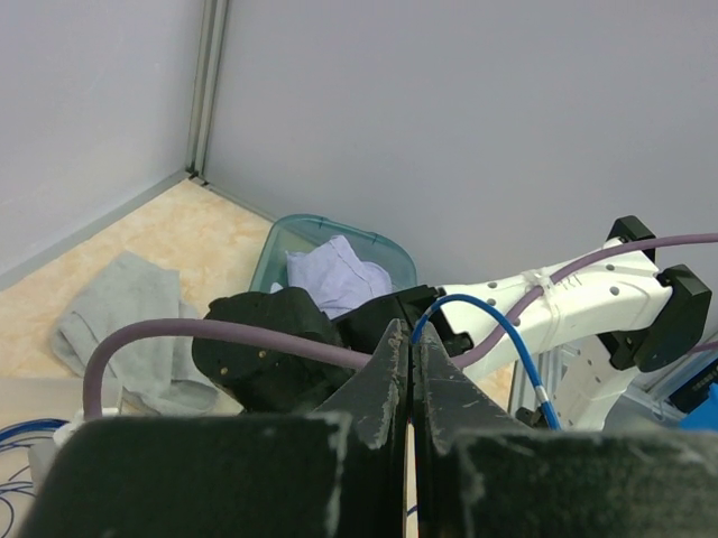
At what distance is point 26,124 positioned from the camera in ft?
2.054

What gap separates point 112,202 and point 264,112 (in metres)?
0.298

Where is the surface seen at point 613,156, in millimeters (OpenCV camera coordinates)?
(399, -177, 720)

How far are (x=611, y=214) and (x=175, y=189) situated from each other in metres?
0.768

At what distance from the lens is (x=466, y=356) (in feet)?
1.059

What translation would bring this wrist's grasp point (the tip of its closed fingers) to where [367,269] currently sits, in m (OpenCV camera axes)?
(-0.001, -0.018, 0.642)

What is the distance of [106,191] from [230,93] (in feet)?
0.899

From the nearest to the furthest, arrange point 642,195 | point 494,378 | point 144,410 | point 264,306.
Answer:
point 494,378 < point 264,306 < point 144,410 < point 642,195

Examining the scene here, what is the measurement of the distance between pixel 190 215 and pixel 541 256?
0.628m

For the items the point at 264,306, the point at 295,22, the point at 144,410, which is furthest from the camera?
the point at 295,22

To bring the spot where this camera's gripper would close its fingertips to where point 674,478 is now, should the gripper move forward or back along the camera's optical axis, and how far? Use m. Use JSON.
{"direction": "back", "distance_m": 0.114}

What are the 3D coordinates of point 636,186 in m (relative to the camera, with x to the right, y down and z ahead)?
(0.444, -0.132, 0.729)

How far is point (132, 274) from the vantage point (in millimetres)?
743

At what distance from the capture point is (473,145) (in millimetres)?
794

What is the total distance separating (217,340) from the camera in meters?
0.277

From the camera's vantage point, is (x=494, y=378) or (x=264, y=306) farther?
(x=264, y=306)

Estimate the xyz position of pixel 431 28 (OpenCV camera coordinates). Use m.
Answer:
(0.110, -0.365, 0.725)

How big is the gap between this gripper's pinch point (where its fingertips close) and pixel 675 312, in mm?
312

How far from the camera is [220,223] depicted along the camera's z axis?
89.3 centimetres

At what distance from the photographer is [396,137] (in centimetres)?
83.8

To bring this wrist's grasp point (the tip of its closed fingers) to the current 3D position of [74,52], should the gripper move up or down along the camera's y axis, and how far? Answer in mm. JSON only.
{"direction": "up", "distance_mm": 288}

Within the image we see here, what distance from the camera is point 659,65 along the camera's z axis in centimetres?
63.3

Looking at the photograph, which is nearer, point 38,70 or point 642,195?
point 38,70

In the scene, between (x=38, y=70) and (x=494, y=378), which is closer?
(x=494, y=378)

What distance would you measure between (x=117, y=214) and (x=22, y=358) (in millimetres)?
293

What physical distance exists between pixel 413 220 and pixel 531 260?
0.761 ft

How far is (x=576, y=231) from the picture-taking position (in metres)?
0.805
